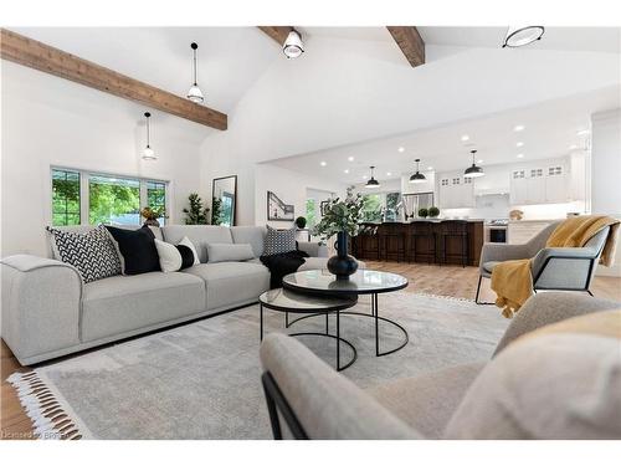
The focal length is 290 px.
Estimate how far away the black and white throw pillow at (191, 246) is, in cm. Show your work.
Endpoints: (182, 238), (199, 263)
True size ≈ 31.4 cm
Size in the image = sqrt((199 - 182)^2 + (263 - 238)^2) = 30 px
Depth = focal length * true size / size in the image = 290 * 31.4 / 30 = 303.5 cm
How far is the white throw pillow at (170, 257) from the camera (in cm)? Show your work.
Endpoints: (158, 238), (165, 272)
True size ≈ 31.4 cm
Size in the image = sqrt((165 - 158)^2 + (272 - 238)^2) = 35 px
Depth = focal length * true size / size in the image = 290 * 31.4 / 35 = 260.2 cm
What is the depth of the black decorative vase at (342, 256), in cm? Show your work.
Endpoints: (347, 232), (333, 275)
True size ≈ 34.6 cm
Size in the image = sqrt((347 - 333)^2 + (275 - 232)^2) = 45 px
Depth = focal length * true size / size in the image = 290 * 34.6 / 45 = 223.0 cm
